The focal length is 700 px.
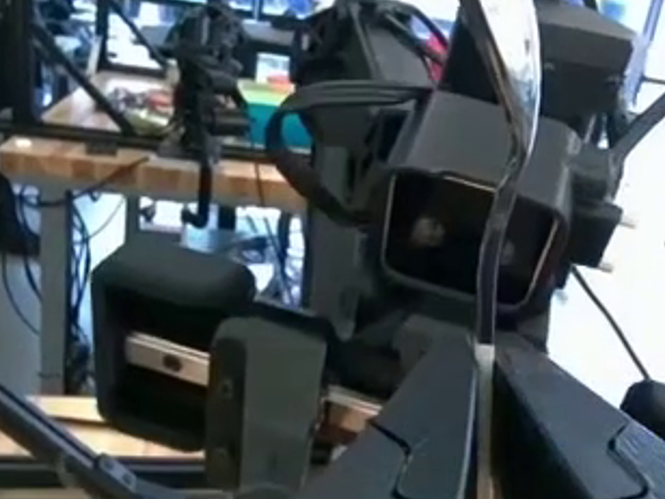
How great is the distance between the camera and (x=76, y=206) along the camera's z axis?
1.632 meters

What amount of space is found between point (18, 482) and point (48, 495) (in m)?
0.031

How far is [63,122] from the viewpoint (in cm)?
176.1

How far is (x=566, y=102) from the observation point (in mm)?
220

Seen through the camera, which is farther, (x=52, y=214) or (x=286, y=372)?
(x=52, y=214)

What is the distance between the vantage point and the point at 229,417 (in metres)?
0.185

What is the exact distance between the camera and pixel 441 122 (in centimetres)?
17.7

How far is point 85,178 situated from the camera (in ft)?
5.043

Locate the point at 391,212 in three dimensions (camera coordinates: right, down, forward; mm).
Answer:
(15, -9, 179)

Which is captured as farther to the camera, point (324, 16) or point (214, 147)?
point (214, 147)

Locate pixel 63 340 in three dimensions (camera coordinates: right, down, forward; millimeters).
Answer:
(-600, 205, 1679)

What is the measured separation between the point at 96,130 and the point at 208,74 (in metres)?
0.273

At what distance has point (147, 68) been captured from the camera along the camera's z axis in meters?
2.493

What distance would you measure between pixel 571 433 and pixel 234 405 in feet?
0.412

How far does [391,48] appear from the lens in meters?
0.429

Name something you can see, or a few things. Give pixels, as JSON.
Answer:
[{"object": "thin long strip", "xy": [504, 31]}]

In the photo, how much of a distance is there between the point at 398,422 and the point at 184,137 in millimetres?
1603

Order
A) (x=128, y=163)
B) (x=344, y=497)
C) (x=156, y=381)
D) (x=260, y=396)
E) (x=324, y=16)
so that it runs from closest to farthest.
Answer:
(x=344, y=497) → (x=260, y=396) → (x=156, y=381) → (x=324, y=16) → (x=128, y=163)
